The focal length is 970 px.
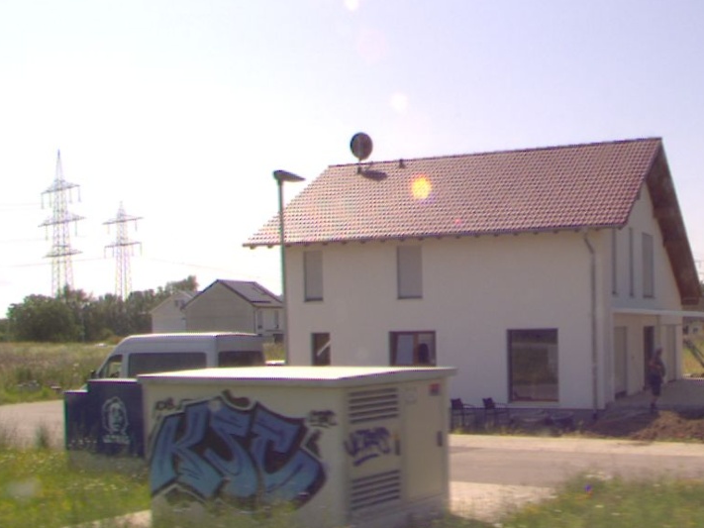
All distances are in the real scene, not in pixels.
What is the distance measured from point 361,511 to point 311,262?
22160 mm

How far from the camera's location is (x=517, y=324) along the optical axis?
91.6ft

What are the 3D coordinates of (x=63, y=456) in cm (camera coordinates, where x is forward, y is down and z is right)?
(1789, 326, -495)

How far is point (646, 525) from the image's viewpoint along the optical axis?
393 inches

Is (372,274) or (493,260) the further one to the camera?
(372,274)

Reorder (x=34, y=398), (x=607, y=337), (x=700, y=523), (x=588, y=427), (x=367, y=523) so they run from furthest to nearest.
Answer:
(x=34, y=398), (x=607, y=337), (x=588, y=427), (x=367, y=523), (x=700, y=523)

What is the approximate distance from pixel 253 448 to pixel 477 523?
2.91m

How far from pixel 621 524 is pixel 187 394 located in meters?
5.55

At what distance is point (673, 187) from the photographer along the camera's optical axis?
32.2m

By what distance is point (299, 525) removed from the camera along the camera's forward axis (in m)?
9.25

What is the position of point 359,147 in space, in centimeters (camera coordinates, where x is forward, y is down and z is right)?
(3512, -396, 42)

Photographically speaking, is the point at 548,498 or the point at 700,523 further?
the point at 548,498

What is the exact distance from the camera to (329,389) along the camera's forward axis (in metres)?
11.0

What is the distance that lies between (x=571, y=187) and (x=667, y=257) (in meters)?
8.20

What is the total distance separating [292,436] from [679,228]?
84.5 ft

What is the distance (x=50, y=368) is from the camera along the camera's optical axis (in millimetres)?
46302

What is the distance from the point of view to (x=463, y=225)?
28466 mm

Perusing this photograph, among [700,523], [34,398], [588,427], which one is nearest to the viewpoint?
[700,523]

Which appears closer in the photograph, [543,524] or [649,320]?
[543,524]

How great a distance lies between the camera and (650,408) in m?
25.6

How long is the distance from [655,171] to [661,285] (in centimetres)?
444

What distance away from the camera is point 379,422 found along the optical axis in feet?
37.4

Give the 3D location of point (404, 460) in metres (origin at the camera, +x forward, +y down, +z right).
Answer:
(11.67, 2.28, 0.64)
